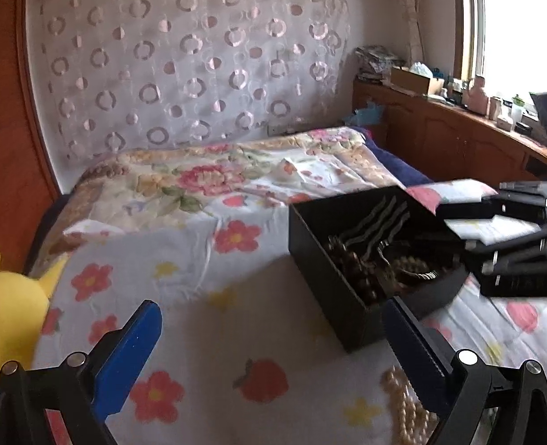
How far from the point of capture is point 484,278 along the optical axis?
10.7 centimetres

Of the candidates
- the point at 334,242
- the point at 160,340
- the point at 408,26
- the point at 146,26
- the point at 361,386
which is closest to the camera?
the point at 361,386

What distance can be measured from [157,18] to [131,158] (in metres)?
1.089

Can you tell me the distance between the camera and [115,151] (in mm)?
1732

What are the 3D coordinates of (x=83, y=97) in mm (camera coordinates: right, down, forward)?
(-1325, -878, 1429)

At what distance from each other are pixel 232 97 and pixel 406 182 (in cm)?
138.6

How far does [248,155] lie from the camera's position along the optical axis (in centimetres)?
118.7

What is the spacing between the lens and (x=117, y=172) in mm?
1005

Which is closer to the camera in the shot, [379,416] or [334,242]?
[379,416]

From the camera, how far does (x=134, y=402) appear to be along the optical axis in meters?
0.146

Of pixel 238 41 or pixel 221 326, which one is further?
pixel 238 41

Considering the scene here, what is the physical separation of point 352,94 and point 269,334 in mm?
2270

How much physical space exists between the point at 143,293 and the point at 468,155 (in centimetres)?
159.4

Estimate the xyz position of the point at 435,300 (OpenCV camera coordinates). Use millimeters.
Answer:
(130, 63, 187)

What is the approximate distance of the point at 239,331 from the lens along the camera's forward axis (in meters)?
0.203

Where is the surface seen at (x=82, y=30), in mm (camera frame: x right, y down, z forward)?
(-1284, -1298, 1155)

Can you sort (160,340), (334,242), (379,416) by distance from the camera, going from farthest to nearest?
(334,242), (160,340), (379,416)

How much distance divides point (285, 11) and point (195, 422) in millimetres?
2155

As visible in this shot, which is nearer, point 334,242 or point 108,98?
point 334,242

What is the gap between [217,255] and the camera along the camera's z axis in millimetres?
275

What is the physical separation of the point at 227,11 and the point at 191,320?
77.64 inches

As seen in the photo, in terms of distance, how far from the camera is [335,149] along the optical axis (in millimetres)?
1202

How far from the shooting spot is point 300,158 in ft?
3.806
